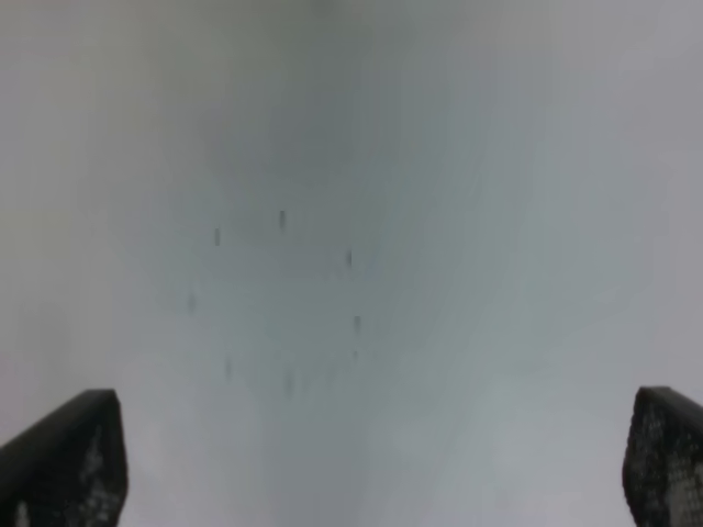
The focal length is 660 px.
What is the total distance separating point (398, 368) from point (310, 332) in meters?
0.043

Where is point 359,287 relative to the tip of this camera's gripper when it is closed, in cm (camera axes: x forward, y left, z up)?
(17.2, 0.0, 2.2)

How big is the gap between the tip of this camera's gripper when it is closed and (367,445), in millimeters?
191

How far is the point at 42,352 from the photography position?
291 mm

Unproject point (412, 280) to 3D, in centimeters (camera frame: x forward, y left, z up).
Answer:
(29.2, -2.8, -0.6)

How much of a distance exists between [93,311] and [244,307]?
6.5 cm

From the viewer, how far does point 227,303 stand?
0.954ft

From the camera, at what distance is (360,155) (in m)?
0.283

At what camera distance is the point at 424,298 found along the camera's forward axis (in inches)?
11.56

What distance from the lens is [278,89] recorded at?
0.278 meters

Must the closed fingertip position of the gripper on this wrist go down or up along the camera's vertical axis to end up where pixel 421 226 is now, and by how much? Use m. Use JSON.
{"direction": "up", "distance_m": 0.049}

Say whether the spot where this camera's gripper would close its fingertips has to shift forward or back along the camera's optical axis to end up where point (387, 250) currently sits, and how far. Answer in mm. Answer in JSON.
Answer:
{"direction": "forward", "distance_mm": 170}

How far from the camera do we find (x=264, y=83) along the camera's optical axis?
0.909 feet

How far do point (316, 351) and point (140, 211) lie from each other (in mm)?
98

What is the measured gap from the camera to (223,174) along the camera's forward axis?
282mm

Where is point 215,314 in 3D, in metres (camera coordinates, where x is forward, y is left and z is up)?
(0.291, 0.059, -0.021)

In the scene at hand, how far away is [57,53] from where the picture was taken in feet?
0.893

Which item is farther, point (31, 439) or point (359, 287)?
point (359, 287)

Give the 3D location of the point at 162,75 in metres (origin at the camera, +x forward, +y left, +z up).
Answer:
(0.275, 0.077, 0.079)

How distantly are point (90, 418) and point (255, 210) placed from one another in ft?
0.614

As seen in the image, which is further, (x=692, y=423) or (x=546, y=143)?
(x=546, y=143)

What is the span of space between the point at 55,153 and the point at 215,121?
68 mm

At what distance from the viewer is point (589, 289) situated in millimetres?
295
